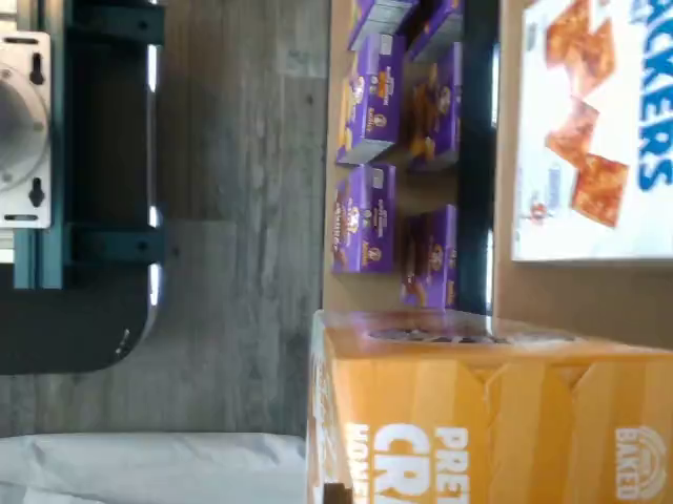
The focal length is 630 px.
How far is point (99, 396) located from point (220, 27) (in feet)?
2.10

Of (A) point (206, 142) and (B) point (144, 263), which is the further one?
(A) point (206, 142)

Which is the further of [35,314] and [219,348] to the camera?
[219,348]

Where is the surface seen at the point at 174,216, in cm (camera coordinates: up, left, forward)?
(7.7, 28.3, 104.9)

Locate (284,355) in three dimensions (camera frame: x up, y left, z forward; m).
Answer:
(-0.157, 0.104, 1.079)

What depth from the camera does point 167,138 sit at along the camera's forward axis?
3.449 ft

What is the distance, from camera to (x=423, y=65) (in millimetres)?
1050

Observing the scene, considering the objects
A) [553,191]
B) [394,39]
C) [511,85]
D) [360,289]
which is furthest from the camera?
[360,289]

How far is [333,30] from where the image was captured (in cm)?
104.4

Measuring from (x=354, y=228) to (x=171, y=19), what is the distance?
51.4 centimetres

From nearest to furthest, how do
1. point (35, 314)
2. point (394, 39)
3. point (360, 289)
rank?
point (35, 314), point (394, 39), point (360, 289)

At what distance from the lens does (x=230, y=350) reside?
1061 millimetres

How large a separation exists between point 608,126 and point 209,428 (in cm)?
91.0

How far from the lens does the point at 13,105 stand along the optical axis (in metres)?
0.60

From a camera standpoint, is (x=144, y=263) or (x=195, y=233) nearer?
(x=144, y=263)

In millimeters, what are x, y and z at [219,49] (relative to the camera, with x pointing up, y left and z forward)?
(360, 212, 1073)

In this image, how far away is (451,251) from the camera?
0.83 m

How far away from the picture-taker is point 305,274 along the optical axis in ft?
3.58

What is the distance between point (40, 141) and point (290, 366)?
58.8 centimetres

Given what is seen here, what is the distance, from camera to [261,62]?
1.08m

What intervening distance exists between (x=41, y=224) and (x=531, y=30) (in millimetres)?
485

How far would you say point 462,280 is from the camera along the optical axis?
1.344 feet

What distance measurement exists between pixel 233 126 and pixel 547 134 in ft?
2.69
